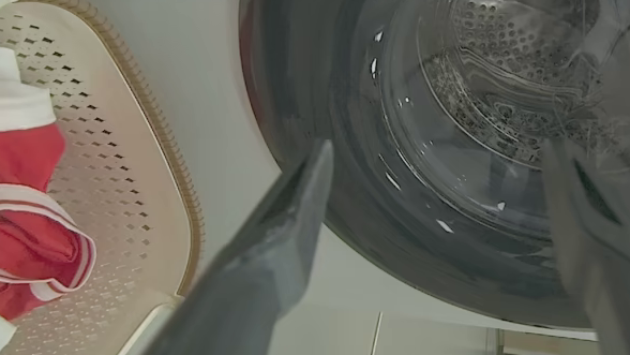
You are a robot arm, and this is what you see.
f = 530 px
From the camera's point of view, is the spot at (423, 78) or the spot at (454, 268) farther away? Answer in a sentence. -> That would be the spot at (454, 268).
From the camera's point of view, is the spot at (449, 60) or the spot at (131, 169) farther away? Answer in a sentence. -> That would be the spot at (131, 169).
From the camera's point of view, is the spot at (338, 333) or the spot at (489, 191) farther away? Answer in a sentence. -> That would be the spot at (338, 333).
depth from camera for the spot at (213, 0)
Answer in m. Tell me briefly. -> Roughly 0.415 m.
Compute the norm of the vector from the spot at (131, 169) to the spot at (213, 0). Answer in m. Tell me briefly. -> Best guess: 0.168 m.
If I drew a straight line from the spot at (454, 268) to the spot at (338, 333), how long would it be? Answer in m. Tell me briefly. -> Around 0.855 m.
